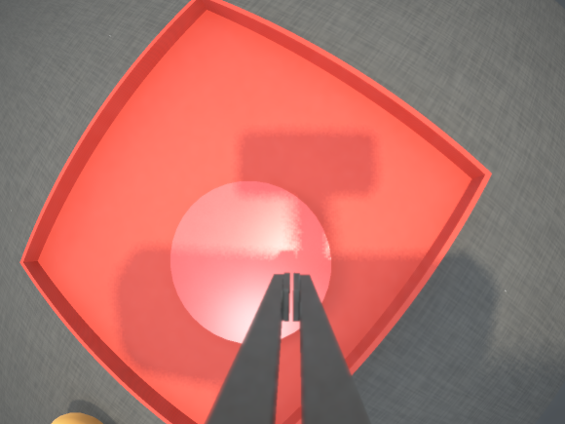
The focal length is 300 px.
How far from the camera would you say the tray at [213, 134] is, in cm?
About 16.2 centimeters.
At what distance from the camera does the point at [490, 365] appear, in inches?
It's roughly 5.5 inches from the lens.
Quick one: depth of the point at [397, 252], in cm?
It's about 14.9 centimeters away.
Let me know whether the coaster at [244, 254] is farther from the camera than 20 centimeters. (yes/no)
no
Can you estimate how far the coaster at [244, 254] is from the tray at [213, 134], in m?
Looks like 0.069 meters.
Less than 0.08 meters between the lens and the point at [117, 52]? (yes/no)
no
